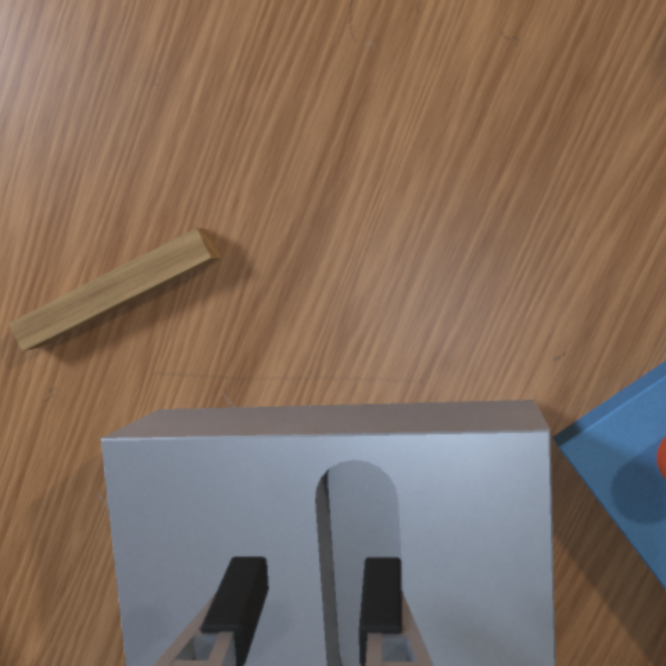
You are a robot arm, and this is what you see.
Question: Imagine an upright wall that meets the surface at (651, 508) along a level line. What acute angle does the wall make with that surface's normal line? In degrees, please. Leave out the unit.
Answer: 0

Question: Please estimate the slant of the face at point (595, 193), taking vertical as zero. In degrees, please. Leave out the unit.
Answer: 90

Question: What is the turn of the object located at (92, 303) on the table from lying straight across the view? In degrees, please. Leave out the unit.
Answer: 25

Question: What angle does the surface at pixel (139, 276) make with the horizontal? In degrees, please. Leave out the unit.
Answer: 0

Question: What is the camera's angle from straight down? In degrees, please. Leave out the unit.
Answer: 14

